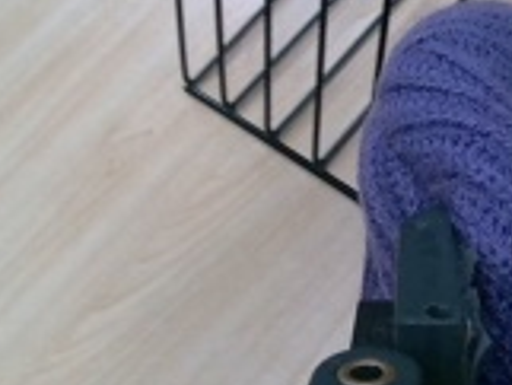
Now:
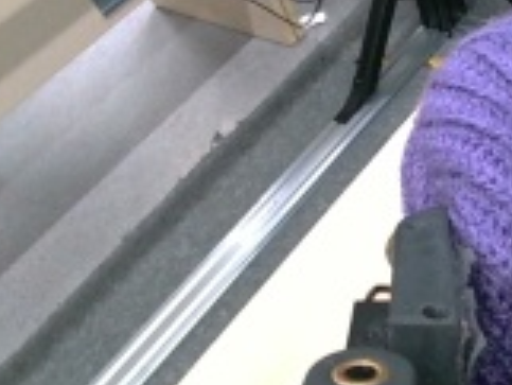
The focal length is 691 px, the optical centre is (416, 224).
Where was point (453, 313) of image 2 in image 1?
moved
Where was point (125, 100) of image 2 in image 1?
out of view
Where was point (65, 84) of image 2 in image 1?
out of view
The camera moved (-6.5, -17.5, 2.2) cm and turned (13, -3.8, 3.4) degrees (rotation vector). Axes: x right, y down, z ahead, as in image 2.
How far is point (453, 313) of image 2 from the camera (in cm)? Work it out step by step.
Same point in image 1: it moved, so can't triangulate
Estimated depth ≈ 7.8 cm
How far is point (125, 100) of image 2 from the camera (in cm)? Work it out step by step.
Same point in image 1: out of view, so can't triangulate
Estimated depth ≈ 168.4 cm
